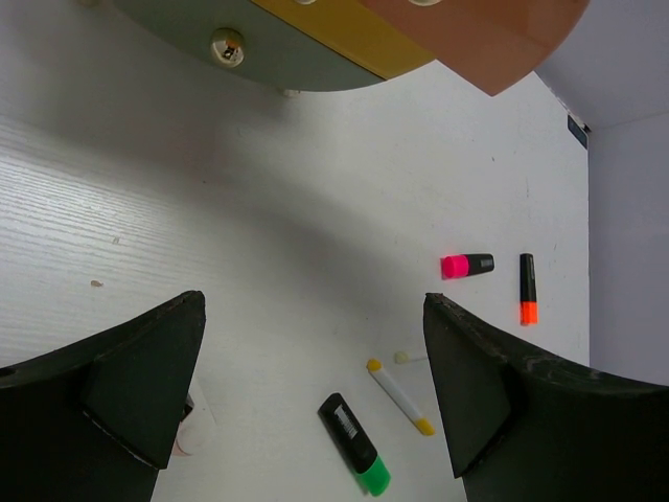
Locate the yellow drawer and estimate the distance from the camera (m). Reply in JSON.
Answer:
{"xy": [345, 31], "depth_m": 0.246}

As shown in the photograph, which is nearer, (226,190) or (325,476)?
(226,190)

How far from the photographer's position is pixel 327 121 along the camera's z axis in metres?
0.385

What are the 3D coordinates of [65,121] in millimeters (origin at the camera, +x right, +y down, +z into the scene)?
(-159, -81, 247)

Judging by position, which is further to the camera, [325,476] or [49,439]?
[325,476]

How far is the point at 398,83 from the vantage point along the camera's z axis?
1.504 feet

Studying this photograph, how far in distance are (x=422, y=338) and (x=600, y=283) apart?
0.587 m

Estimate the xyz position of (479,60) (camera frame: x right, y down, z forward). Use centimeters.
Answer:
(7.5, -9.6, 20.0)

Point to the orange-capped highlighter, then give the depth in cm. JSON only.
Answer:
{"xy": [528, 288], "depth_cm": 60.5}

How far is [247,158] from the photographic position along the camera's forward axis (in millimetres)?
326

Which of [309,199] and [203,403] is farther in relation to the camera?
[309,199]

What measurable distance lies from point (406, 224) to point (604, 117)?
0.694m

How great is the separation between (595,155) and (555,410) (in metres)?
1.028

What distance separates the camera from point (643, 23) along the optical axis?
2.060 ft

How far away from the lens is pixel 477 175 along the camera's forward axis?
0.554 m

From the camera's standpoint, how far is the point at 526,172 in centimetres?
65.4

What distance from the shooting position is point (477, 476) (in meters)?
0.095

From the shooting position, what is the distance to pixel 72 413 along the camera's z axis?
0.075 m

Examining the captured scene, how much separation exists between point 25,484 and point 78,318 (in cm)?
20.2
